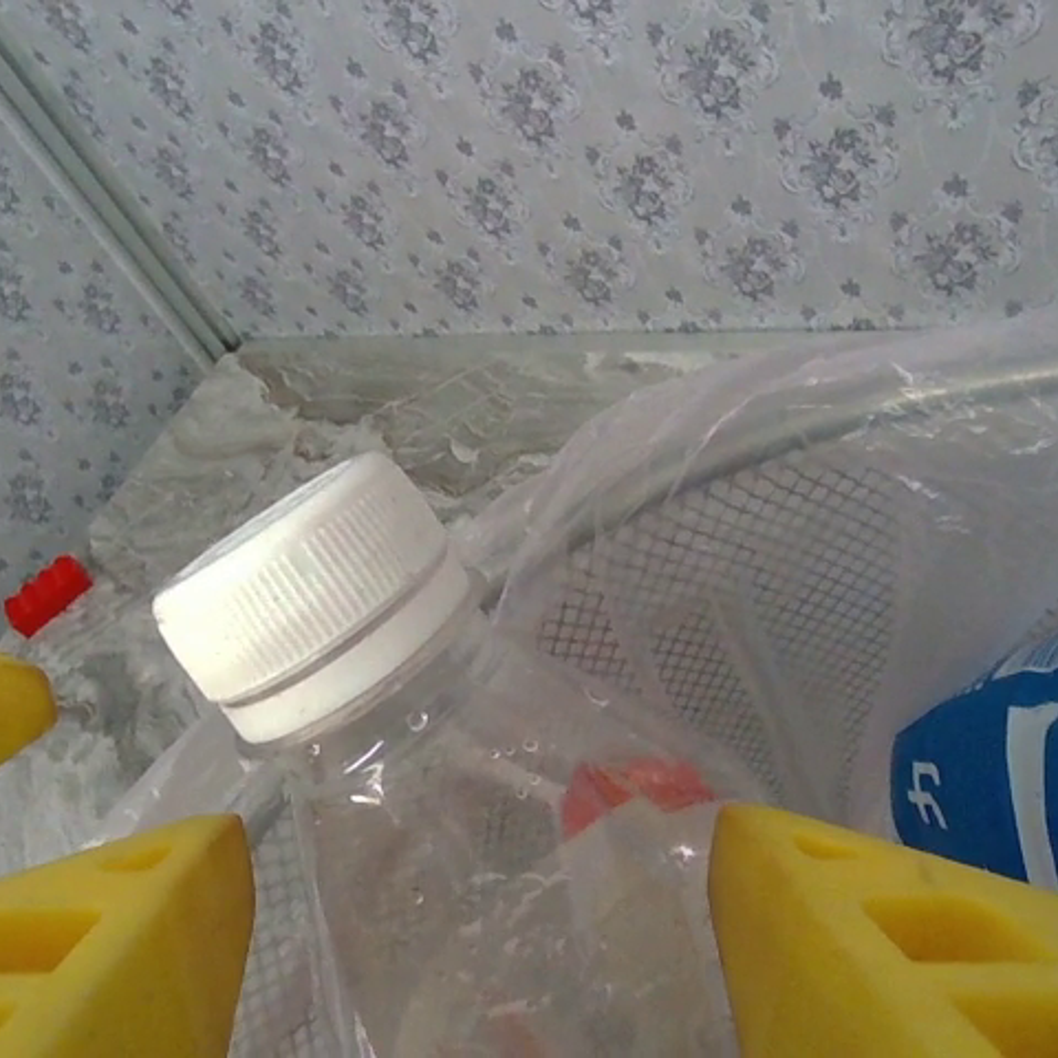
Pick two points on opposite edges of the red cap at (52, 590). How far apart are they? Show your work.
Real span ≈ 6.5 cm
Edges: (12, 623), (80, 567)
Span in pixels = √((80 − 12)² + (623 − 567)²) = 88 px
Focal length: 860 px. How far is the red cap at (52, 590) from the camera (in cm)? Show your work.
Depth = focal length × real span ÷ span in pixels = 860 × 6.5 ÷ 88 = 63.5 cm
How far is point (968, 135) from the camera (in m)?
0.434
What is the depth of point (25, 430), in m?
0.732
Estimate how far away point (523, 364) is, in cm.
62.2
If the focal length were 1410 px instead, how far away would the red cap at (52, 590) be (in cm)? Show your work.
Depth = focal length × real span ÷ span in pixels = 1410 × 6.5 ÷ 88 = 104.1 cm
